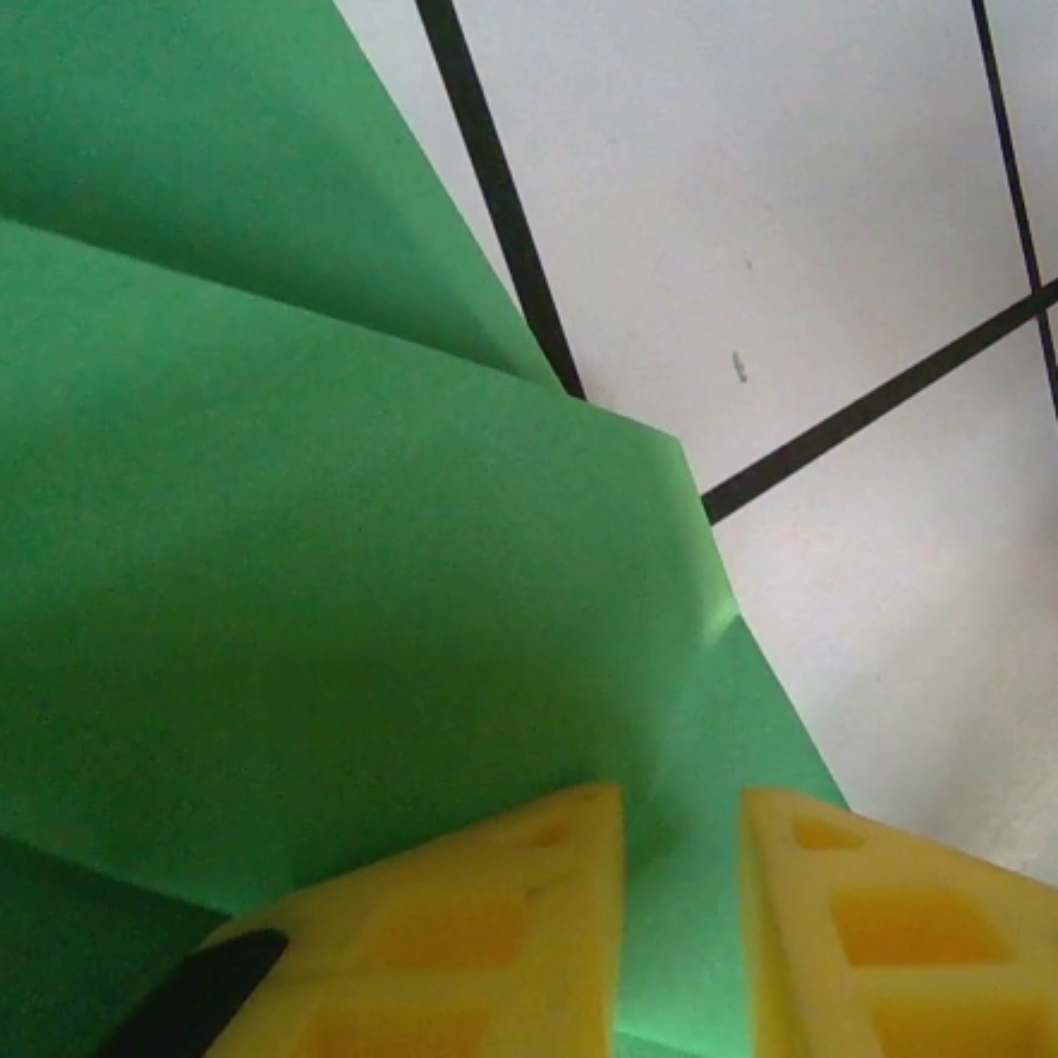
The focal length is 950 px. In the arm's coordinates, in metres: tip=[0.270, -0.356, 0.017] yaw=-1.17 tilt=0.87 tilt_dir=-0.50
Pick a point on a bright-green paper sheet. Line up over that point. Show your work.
Bright-green paper sheet: pixel (286, 585)
Going straight down, the gripper lands at: (642, 822)
Gap right in the image ≈ -0.039 m
Gap up in the image ≈ 0.026 m
Image right, in the arm's axes = (cos(yaw), sin(yaw)) = (cos(-1.17), sin(-1.17)) = (0.390, -0.921)
Image up, in the arm's axes = (-sin(yaw), cos(yaw)) = (0.921, 0.390)
Move = gap right * image right + gap up * image up = -0.039 * (0.390, -0.921) + 0.026 * (0.921, 0.390) = (0.009, 0.046) m
Target = tip + move = (0.270, -0.356) + (0.009, 0.046) = (0.279, -0.310) m
Length of the move = sqrt(0.009^2 + 0.046^2) = 0.047 m
Lined up before moving (within 0.02 m)? 0.047 >= 0.02, so no
